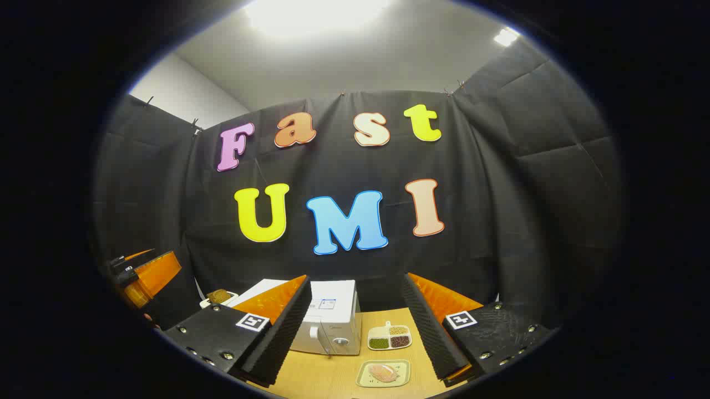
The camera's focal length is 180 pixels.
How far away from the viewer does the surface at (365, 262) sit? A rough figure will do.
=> Approx. 740 millimeters.
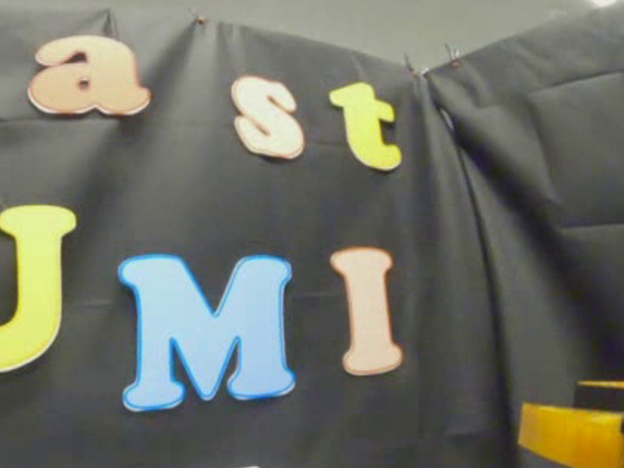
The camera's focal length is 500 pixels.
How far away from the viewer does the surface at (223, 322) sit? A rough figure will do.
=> Approx. 927 millimeters.
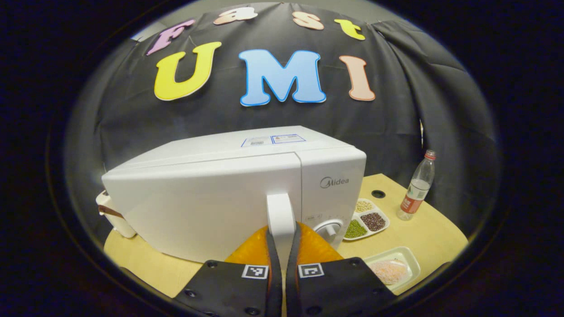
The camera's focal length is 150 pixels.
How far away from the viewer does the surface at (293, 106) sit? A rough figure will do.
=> Approx. 549 millimeters.
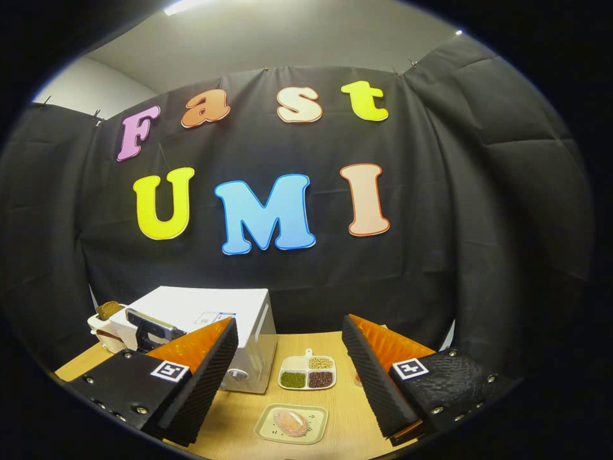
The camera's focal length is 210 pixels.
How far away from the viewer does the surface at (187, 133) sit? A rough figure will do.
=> Approx. 638 millimeters.
